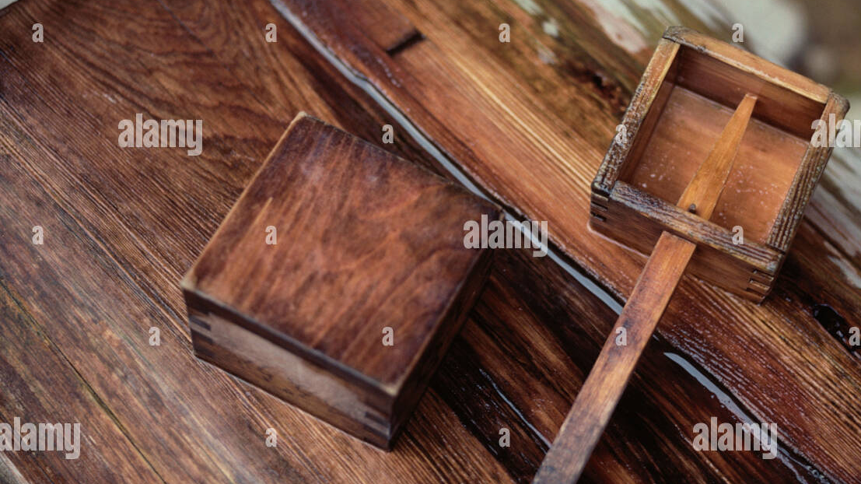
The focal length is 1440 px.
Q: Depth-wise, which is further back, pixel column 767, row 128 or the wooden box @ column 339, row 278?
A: Pixel column 767, row 128
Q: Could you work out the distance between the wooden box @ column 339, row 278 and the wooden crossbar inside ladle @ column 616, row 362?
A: Approx. 10.9 centimeters
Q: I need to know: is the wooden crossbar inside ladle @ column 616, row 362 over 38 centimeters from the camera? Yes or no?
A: Yes
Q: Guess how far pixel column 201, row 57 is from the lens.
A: Approx. 63.1 centimeters
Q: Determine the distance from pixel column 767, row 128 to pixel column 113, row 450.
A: Approx. 29.7 centimeters
